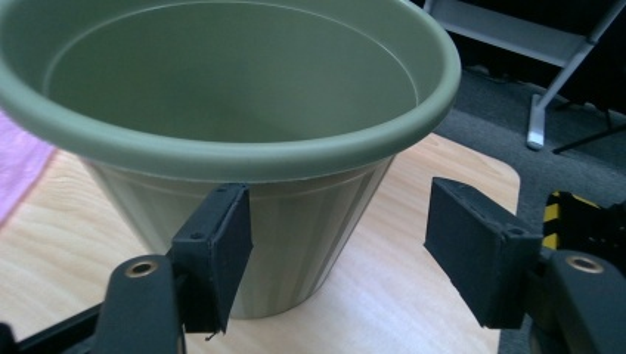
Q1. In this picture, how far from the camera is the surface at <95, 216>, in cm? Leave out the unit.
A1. 29.8

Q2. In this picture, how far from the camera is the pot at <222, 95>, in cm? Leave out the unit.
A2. 28.9

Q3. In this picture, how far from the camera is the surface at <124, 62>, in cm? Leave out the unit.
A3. 22.3

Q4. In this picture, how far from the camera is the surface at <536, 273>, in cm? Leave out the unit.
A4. 6.8

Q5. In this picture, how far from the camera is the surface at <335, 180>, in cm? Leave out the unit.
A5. 13.4

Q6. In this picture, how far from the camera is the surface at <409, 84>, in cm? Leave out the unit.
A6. 20.6

